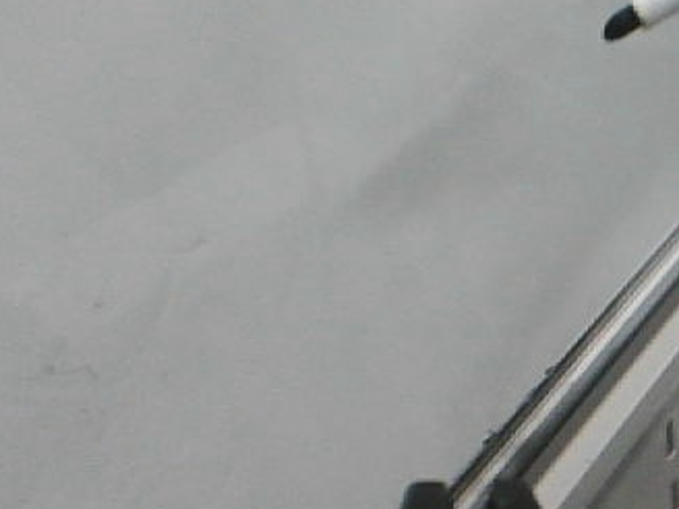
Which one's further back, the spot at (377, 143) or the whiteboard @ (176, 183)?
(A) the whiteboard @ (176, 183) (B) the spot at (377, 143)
B
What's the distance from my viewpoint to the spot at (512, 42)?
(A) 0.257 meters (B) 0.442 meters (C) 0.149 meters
A
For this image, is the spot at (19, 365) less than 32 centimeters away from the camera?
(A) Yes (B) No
A
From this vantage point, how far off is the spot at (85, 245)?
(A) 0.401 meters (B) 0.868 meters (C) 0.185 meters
C
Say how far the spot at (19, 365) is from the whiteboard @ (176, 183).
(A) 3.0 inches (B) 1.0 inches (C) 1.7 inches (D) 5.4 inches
C
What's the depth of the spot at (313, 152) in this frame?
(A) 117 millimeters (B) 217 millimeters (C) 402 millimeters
B
